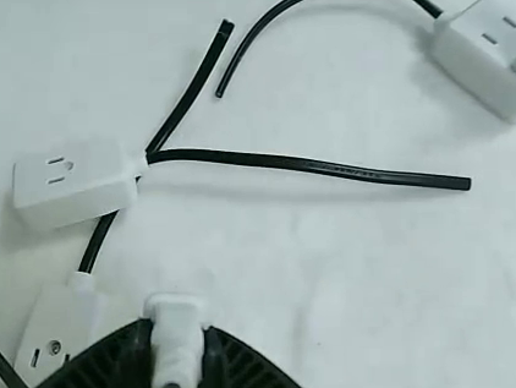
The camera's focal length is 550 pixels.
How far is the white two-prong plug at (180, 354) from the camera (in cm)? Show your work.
Physical span: about 1.1 cm
Edge pixels: (153, 354), (202, 354)
Apparent span = 202 - 153 = 49 px
Distance from the camera = focal length * physical span / apparent span = 550 * 1.1 / 49 = 12.3 cm
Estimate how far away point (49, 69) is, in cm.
27.7
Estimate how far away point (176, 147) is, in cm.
25.0
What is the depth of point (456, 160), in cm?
22.7
